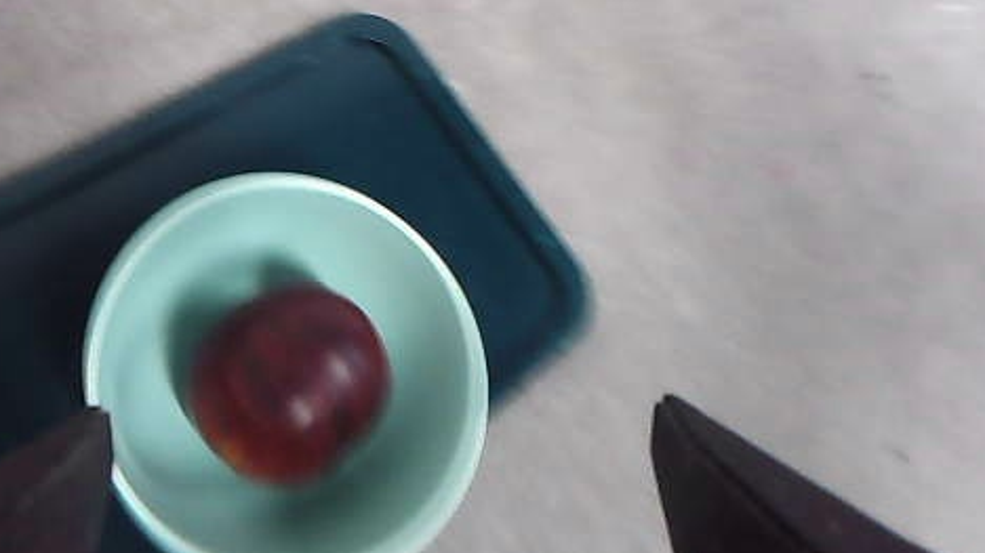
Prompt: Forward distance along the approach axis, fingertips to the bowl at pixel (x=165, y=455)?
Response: 6.2 inches.

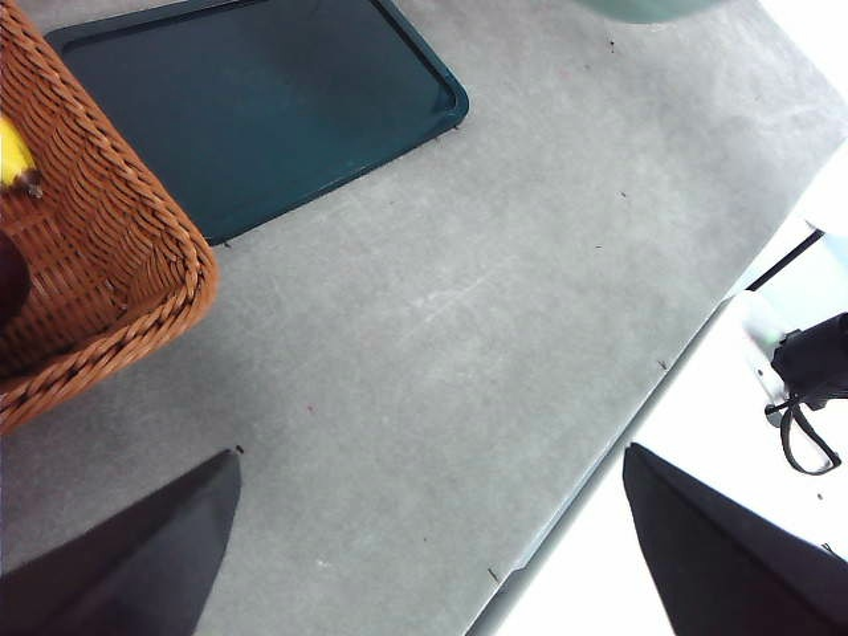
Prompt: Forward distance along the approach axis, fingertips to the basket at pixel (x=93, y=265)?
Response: 7.8 inches.

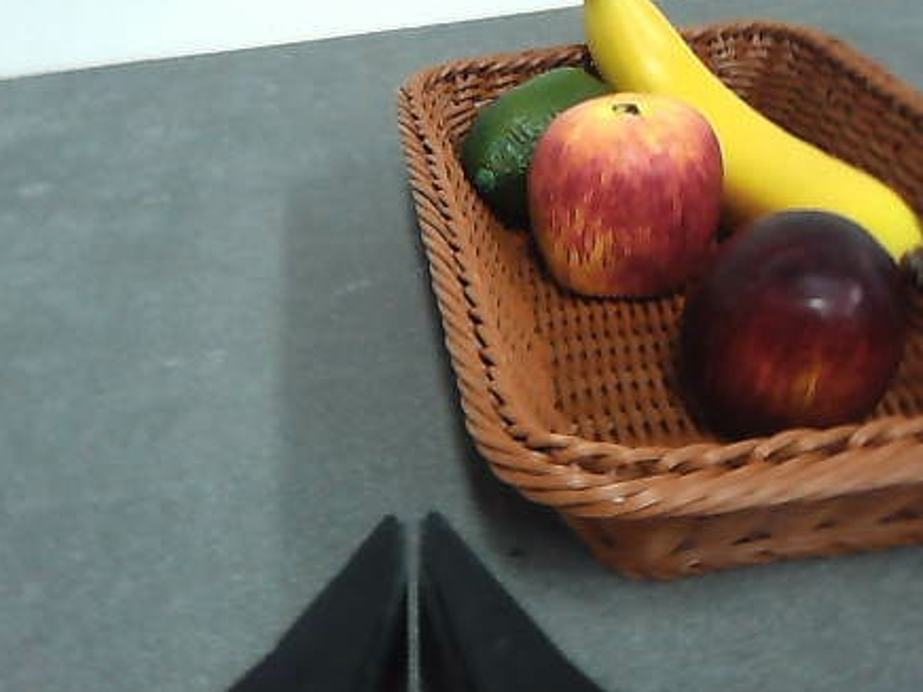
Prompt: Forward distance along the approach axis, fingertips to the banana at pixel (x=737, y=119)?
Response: 10.8 inches.

